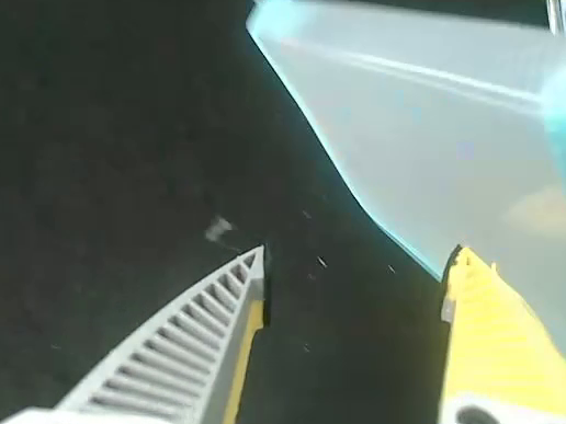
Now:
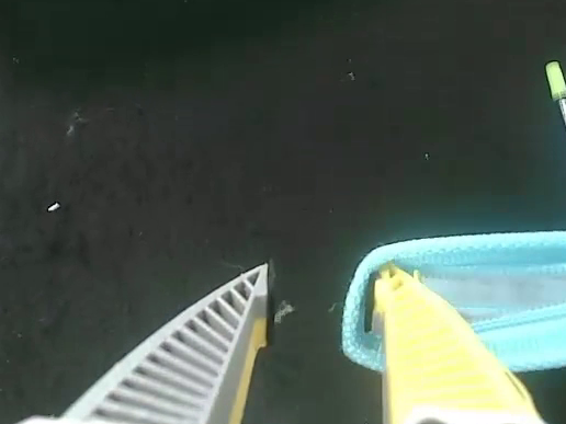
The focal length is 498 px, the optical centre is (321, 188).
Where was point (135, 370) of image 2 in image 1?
on the gripper
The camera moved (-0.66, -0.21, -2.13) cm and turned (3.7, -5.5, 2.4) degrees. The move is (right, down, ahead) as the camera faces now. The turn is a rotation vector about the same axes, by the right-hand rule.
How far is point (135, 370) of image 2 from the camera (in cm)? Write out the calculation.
Same point in image 1: it moves with the camera, so can't triangulate
Depth by eye ≈ 9.1 cm
